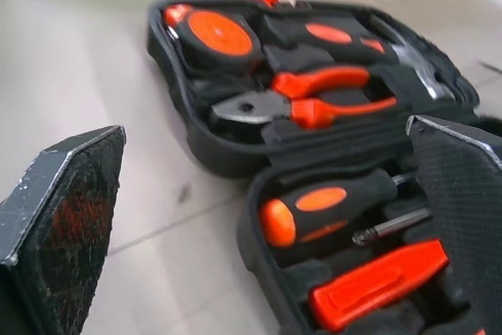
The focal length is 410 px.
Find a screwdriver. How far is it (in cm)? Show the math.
Pixel: (315, 210)
Opposite edges: (330, 181), (345, 224)
Size in the image = √((345 − 330)² + (224 − 181)²) = 46 px
True size ≈ 2.3 cm
Distance = focal length × true size ÷ size in the image = 410 × 2.3 ÷ 46 = 20.5 cm
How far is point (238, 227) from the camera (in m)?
0.196
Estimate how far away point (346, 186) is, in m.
0.212
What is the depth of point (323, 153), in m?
0.222
